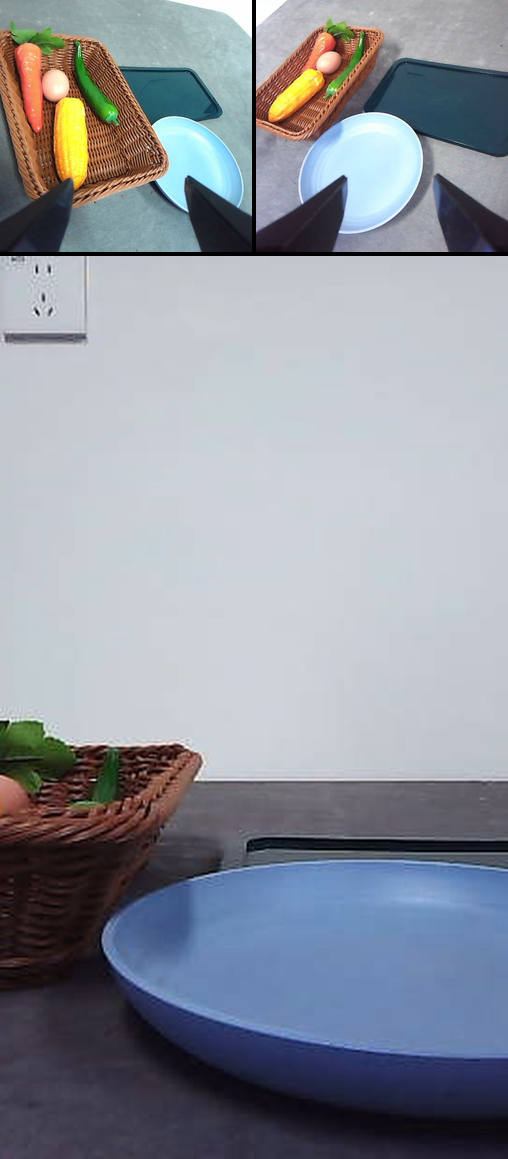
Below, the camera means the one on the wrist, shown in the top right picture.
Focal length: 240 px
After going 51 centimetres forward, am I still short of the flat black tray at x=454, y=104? nope
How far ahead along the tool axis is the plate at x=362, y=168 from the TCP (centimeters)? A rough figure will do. About 23 centimetres along the axis.
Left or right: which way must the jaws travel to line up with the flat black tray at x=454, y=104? Right, judging by the image.
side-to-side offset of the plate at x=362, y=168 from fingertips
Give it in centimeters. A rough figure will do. 5 centimetres left, roughly.
